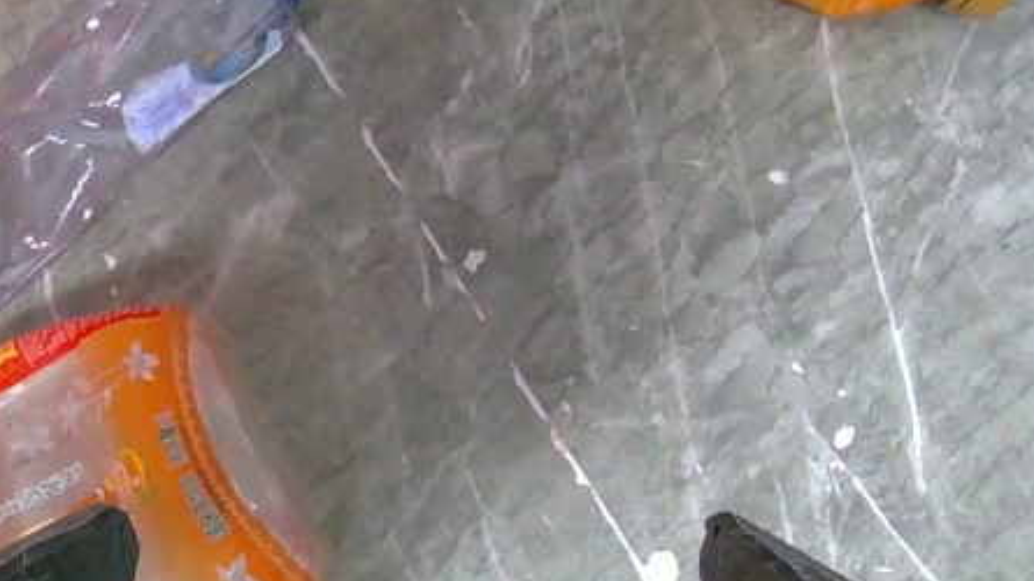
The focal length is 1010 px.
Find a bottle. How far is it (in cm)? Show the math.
Location: (180, 19)
Edges: (41, 32), (156, 147)
Span in the image = √((156 - 41)² + (147 - 32)²) = 163 px
True span ≈ 5.1 cm
Distance from the camera = focal length × true span / span in the image = 1010 × 5.1 / 163 = 31.6 cm
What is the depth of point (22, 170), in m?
0.314
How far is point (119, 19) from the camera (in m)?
0.312
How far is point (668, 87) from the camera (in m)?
0.359
